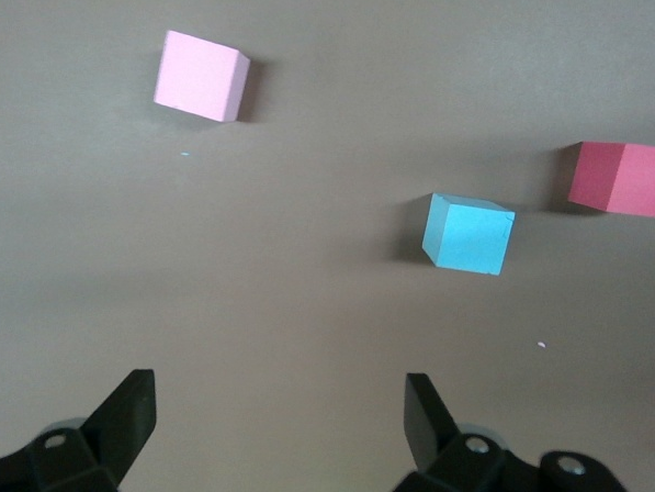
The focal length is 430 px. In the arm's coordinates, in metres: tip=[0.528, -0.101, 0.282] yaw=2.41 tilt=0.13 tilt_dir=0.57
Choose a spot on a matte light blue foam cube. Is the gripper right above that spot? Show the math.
Matte light blue foam cube: at (469, 231)
Spot straight below the gripper: (307, 233)
Error right in the image ~ 0.147 m
Error up in the image ~ 0.014 m
Image right, in the arm's axes = (cos(yaw), sin(yaw)) = (cos(2.41), sin(2.41)) = (-0.744, 0.668)
Image up, in the arm's axes = (-sin(yaw), cos(yaw)) = (-0.668, -0.744)
Move = error right * image right + error up * image up = 0.147 * (-0.744, 0.668) + 0.014 * (-0.668, -0.744) = (-0.119, 0.088) m
Goal = tip + move = (0.528, -0.101) + (-0.119, 0.088) = (0.409, -0.013) m
Distance to move = sqrt((-0.119)**2 + 0.088**2) = 0.148 m
Lined up (within 0.02 m)? 0.148 >= 0.02, so no
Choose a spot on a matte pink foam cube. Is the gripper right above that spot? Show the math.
Matte pink foam cube: at (202, 74)
Spot straight below the gripper: (307, 233)
Error right in the image ~ -0.081 m
Error up in the image ~ 0.150 m
Image right, in the arm's axes = (cos(yaw), sin(yaw)) = (cos(2.41), sin(2.41)) = (-0.744, 0.668)
Image up, in the arm's axes = (-sin(yaw), cos(yaw)) = (-0.668, -0.744)
Move = error right * image right + error up * image up = -0.081 * (-0.744, 0.668) + 0.150 * (-0.668, -0.744) = (-0.040, -0.166) m
Goal = tip + move = (0.528, -0.101) + (-0.040, -0.166) = (0.488, -0.267) m
Distance to move = sqrt((-0.040)**2 + (-0.166)**2) = 0.171 m
Lined up (within 0.02 m)? 0.171 >= 0.02, so no
